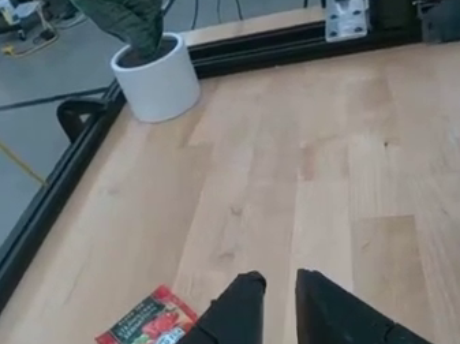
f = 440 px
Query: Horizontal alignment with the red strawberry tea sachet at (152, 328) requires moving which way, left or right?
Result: Left for the red strawberry tea sachet at (152, 328).
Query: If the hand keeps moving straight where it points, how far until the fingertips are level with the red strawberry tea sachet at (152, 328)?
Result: Around 0.174 m forward.
